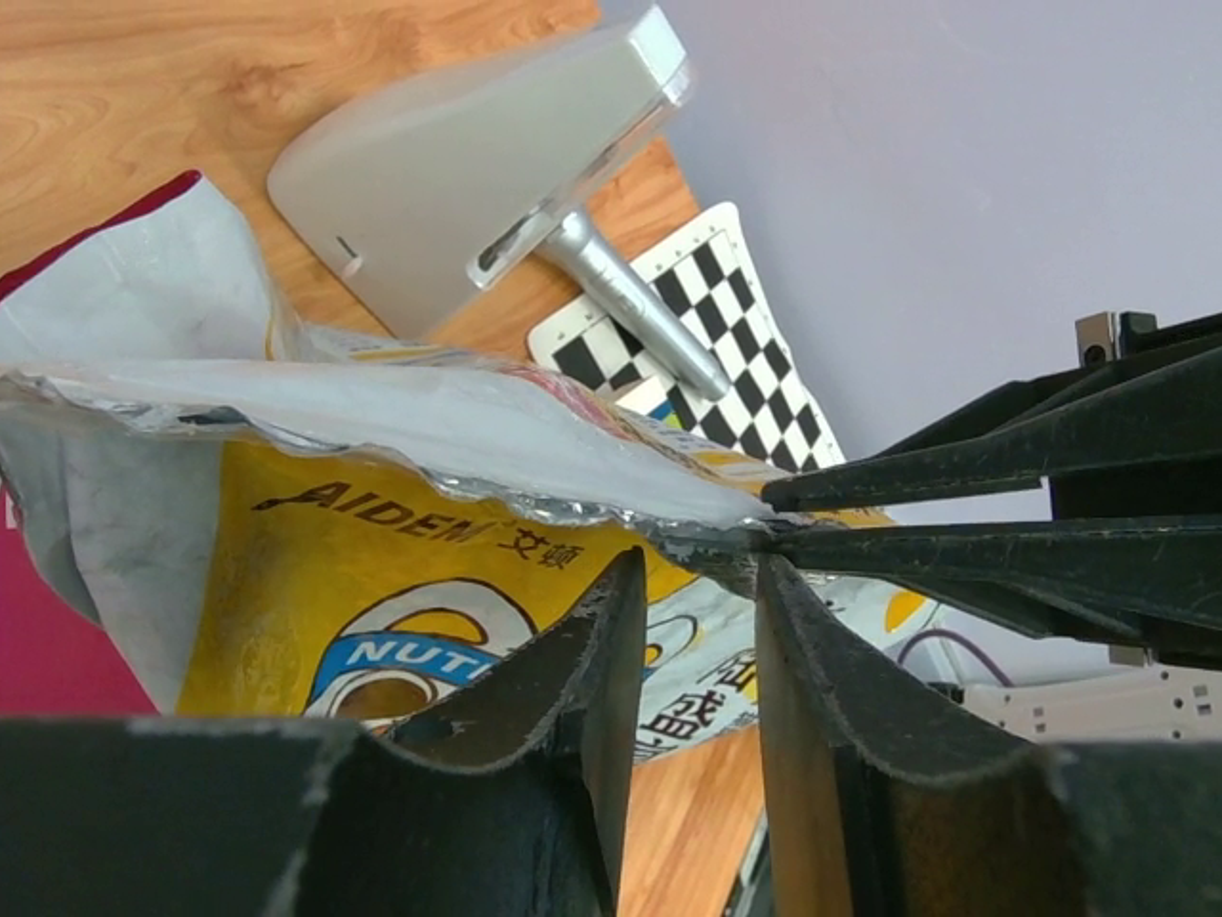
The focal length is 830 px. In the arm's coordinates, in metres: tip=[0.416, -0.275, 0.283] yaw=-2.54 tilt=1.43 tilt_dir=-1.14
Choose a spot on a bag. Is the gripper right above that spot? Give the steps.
Bag: at (426, 524)
Where the gripper would land: (699, 563)
Error right in the image ≈ -0.038 m
Error up in the image ≈ 0.003 m
Image right, in the arm's axes = (cos(yaw), sin(yaw)) = (cos(-2.54), sin(-2.54)) = (-0.824, -0.566)
Image up, in the arm's axes = (-sin(yaw), cos(yaw)) = (0.566, -0.824)
Move = error right · image right + error up · image up = -0.038 · (-0.824, -0.566) + 0.003 · (0.566, -0.824) = (0.033, 0.019) m
Goal = tip + move = (0.416, -0.275) + (0.033, 0.019) = (0.449, -0.256) m
Length of the move = √(0.033² + 0.019²) = 0.038 m
Lined up (within 0.02 m)? 0.038 ≥ 0.02, so no
